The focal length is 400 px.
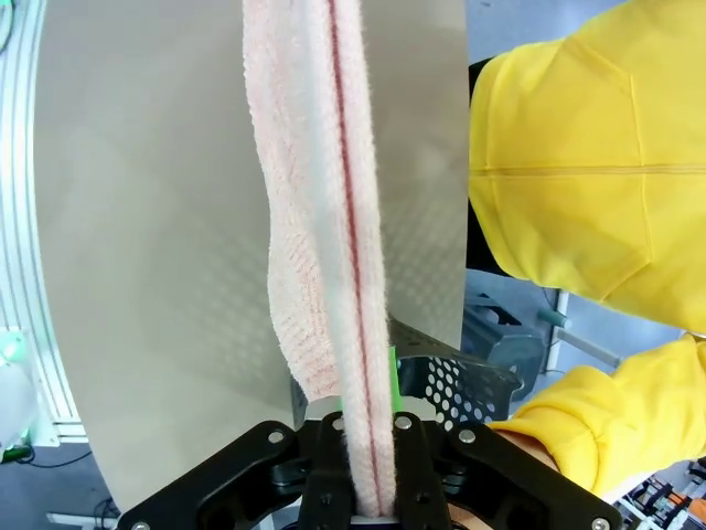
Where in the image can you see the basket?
(463,381)

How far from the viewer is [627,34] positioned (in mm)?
289

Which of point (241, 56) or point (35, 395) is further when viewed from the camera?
point (35, 395)

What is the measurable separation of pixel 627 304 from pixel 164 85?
0.617m

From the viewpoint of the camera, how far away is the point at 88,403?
46.1cm

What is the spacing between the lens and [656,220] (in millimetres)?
309

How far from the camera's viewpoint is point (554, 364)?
6.225 feet

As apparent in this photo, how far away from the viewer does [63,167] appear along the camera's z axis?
39.0cm

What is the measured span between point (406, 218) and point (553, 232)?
0.649ft

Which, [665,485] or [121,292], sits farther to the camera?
[665,485]

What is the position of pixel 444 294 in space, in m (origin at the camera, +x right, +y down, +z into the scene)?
(0.134, 0.031, 0.587)

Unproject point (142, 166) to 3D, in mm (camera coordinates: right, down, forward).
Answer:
(-255, -129, 424)

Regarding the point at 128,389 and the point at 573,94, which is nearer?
the point at 573,94

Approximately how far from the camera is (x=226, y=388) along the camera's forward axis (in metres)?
0.519

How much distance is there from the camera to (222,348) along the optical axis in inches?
19.88

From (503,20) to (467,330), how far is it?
1333mm

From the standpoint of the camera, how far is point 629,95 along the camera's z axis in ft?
0.989

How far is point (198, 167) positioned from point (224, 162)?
3.3 centimetres
